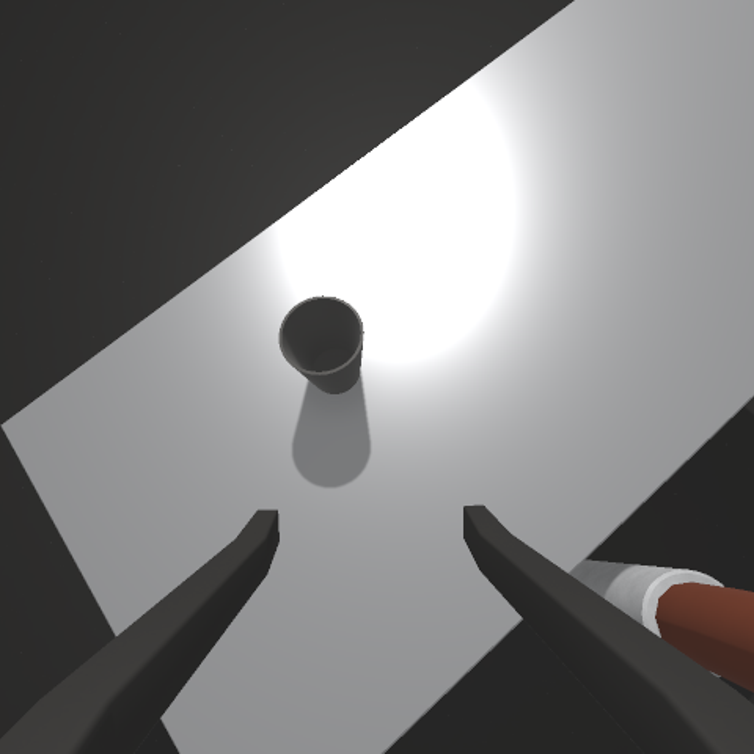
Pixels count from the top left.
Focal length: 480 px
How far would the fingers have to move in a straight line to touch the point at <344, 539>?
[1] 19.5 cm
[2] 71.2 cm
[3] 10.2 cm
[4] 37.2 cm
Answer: [4] 37.2 cm
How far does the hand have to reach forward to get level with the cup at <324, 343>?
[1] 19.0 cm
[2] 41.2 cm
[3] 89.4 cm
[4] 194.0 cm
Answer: [2] 41.2 cm
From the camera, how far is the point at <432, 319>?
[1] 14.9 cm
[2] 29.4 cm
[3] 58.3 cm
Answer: [3] 58.3 cm
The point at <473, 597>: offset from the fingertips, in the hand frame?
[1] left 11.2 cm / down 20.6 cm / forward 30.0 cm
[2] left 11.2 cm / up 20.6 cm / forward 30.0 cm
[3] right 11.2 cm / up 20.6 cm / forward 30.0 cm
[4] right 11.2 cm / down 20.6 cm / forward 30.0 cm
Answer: [4] right 11.2 cm / down 20.6 cm / forward 30.0 cm
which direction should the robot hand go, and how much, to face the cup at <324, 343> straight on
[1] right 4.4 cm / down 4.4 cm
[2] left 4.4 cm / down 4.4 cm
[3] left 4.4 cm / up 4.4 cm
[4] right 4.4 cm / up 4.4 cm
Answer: [3] left 4.4 cm / up 4.4 cm
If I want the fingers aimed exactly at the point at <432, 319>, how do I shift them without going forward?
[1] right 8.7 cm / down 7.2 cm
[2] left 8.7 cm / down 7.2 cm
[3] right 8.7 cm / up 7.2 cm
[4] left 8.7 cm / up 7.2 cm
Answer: [3] right 8.7 cm / up 7.2 cm
